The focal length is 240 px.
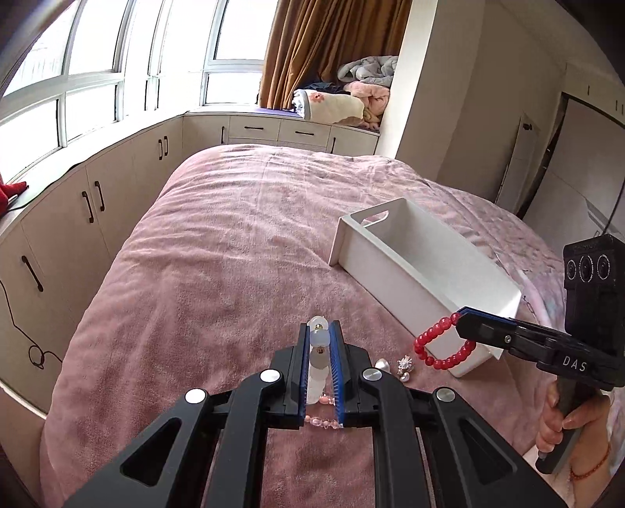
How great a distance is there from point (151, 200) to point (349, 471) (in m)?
1.449

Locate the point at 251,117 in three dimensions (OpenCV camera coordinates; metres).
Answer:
(-0.438, -1.046, 1.368)

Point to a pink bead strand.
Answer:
(322, 421)

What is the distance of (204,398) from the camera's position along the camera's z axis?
0.065 metres

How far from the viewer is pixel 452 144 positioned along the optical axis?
4.521 ft

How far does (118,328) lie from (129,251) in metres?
0.167

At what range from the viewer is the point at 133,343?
0.219m

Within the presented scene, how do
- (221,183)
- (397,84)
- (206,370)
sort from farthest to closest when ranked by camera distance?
1. (397,84)
2. (221,183)
3. (206,370)

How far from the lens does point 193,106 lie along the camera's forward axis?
1.554 meters

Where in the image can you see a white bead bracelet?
(317,375)

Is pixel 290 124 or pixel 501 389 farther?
pixel 290 124

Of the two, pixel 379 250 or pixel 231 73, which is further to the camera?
pixel 231 73

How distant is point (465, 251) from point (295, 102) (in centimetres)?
173.8

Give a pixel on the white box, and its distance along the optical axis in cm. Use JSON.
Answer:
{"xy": [395, 266], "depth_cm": 30.7}

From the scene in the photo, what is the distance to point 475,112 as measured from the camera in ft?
3.930

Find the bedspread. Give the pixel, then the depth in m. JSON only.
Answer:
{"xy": [234, 242], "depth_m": 0.384}

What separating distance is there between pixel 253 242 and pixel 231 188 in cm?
19.9

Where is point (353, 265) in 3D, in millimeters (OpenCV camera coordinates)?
(62, -6, 386)

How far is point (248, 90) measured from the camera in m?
1.692

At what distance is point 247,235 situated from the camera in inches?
15.88

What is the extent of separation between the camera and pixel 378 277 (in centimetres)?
34.6
